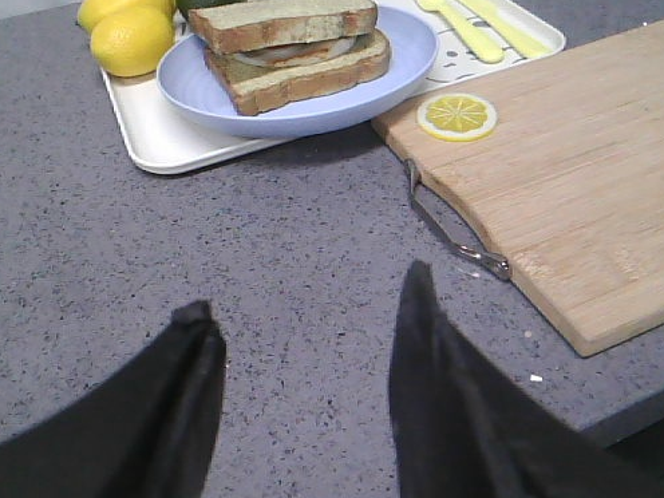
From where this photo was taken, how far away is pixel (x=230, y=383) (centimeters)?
Somewhere near 34.5 centimeters.
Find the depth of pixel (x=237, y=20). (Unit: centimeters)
The depth is 46.9 centimeters.
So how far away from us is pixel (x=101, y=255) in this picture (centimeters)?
Pixel (x=101, y=255) sits about 41.8 centimeters away.
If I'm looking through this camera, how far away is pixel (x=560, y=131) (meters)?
It's 0.457 meters away.
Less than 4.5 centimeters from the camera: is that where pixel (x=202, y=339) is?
No
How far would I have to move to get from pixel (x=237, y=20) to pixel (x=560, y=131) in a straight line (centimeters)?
24.3 centimeters
